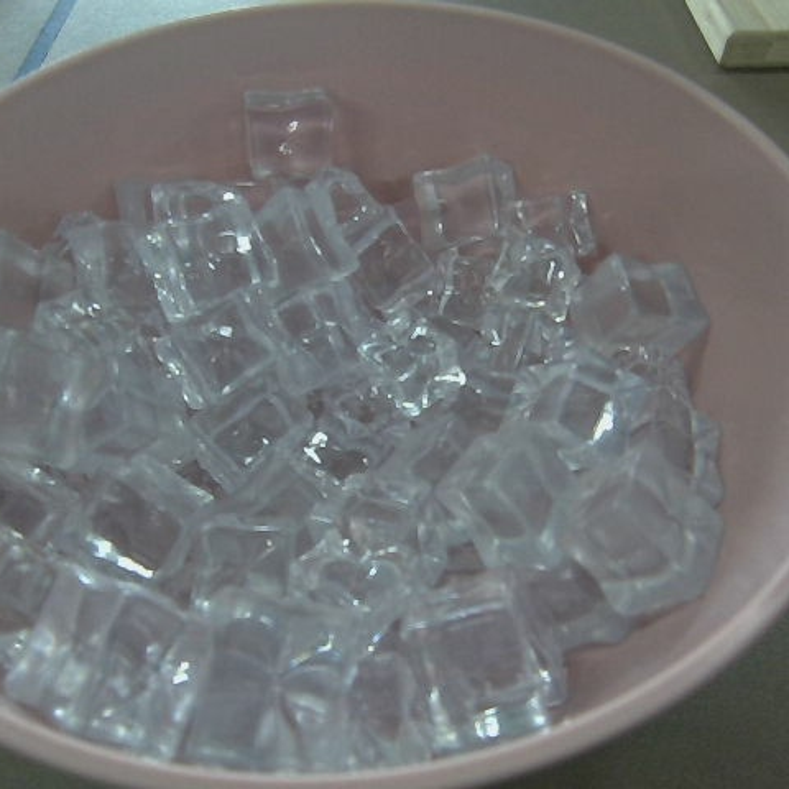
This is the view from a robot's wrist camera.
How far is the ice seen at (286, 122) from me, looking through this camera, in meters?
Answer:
The camera is 0.221 meters from the ice seen at (286, 122).
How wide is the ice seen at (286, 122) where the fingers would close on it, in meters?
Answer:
About 0.024 meters.
